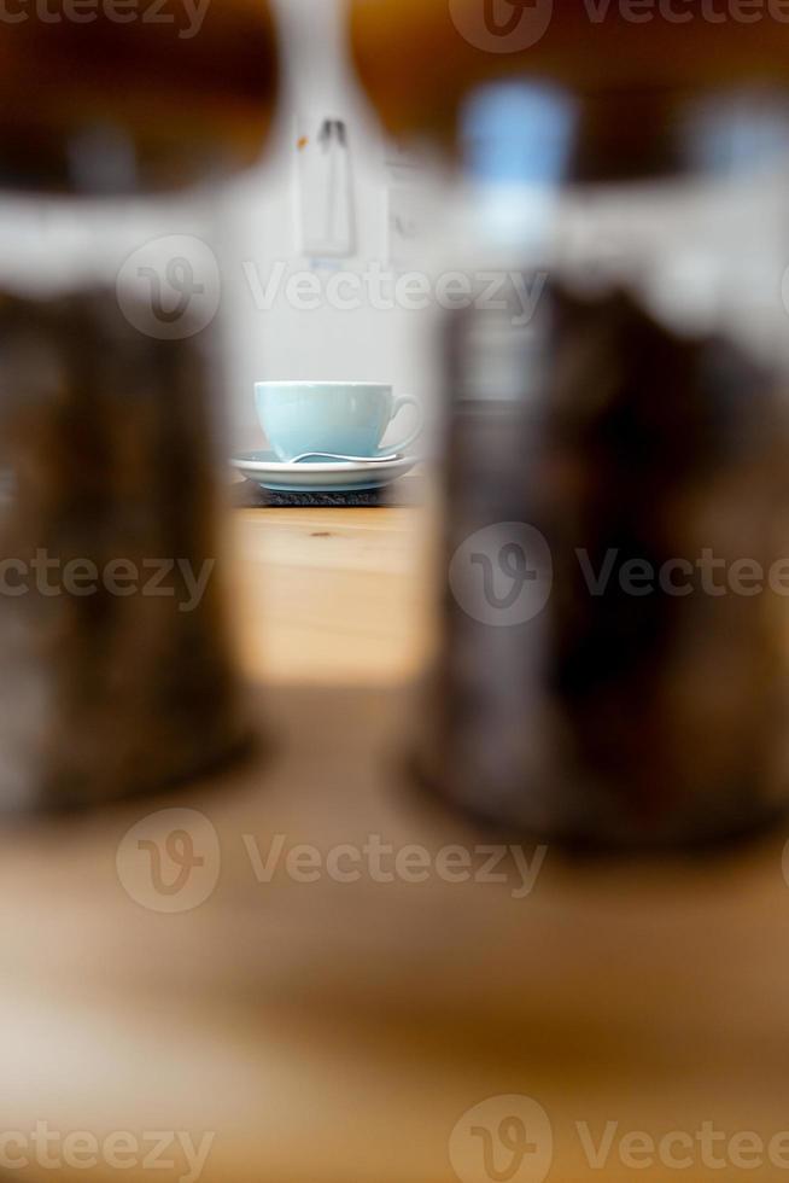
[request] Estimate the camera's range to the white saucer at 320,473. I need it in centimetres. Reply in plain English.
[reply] The distance between the lens and the white saucer at 320,473 is 120.4 centimetres.
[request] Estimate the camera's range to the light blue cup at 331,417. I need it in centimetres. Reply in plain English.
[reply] The distance between the lens and the light blue cup at 331,417 is 123.7 centimetres.
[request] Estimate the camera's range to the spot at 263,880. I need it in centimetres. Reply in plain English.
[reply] The distance between the lens and the spot at 263,880 is 66.3 centimetres.
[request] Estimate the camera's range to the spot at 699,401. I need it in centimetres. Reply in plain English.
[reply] The distance between the lens and the spot at 699,401 is 66.9 centimetres.
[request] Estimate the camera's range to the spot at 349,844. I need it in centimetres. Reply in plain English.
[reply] The distance between the lens and the spot at 349,844 is 68.1 centimetres.
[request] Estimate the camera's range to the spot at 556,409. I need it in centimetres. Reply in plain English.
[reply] The distance between the lens and the spot at 556,409 is 67.7 centimetres.
